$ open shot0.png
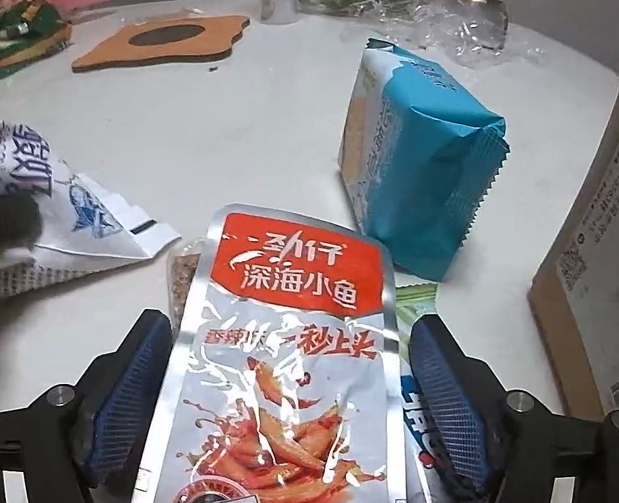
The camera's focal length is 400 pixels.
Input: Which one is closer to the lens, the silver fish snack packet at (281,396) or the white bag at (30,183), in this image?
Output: The silver fish snack packet.
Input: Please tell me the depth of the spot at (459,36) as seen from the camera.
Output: 39.8 centimetres.
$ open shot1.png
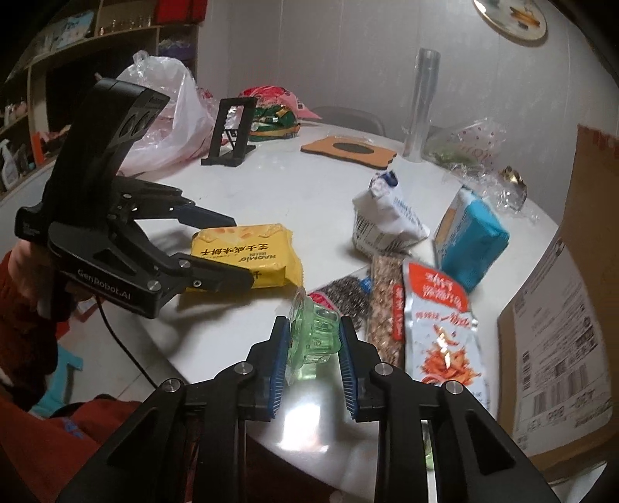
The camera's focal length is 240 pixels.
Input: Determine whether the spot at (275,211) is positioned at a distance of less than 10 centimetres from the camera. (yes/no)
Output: No.
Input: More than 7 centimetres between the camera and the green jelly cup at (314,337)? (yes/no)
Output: Yes.
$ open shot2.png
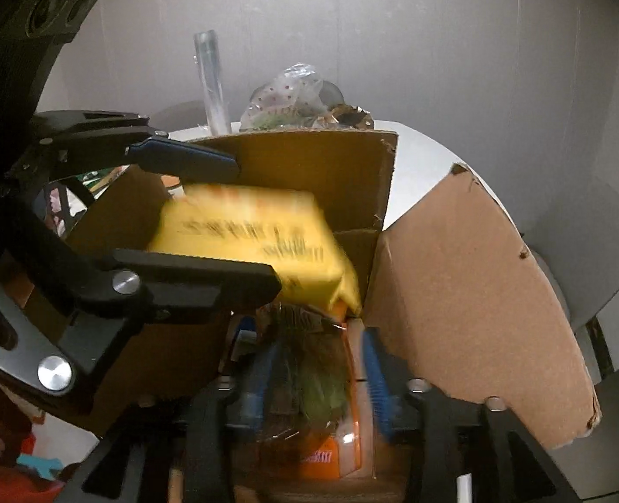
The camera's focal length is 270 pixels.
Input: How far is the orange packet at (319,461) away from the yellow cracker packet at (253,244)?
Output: 16.6 centimetres.
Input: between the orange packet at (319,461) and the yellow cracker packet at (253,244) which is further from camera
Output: The orange packet.
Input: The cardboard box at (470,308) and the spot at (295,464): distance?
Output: 16.2 centimetres.
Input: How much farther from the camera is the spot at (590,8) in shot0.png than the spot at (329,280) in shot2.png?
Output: 75.3 centimetres.
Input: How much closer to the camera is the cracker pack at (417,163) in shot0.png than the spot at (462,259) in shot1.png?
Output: 4.3 centimetres.
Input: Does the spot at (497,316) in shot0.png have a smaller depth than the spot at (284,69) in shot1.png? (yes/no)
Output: Yes.
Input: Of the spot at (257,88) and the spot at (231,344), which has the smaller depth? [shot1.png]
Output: The spot at (231,344).
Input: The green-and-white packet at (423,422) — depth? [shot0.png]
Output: 10.7 centimetres.
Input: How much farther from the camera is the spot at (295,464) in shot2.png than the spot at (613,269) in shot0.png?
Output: 5.1 centimetres.
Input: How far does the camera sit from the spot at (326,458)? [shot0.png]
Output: 9.5 centimetres.
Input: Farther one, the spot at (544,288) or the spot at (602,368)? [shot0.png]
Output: The spot at (544,288).
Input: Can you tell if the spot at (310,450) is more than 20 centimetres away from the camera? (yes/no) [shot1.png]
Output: No.
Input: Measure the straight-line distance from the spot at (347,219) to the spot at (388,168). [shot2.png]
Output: 4.4 centimetres.
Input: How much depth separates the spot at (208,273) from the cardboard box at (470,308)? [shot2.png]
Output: 2.5 centimetres.
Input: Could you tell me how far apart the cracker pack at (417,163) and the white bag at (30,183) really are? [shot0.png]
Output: 14.7 centimetres.
